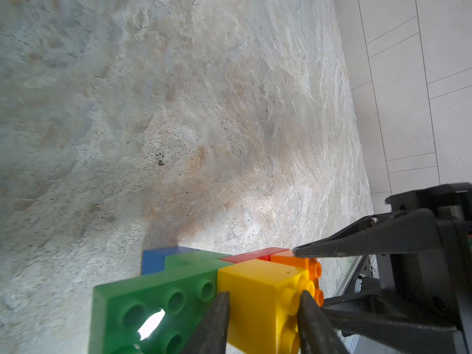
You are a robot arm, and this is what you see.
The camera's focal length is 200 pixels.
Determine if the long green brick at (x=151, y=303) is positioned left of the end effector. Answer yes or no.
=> yes
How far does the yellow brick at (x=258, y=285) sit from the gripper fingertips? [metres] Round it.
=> 0.02
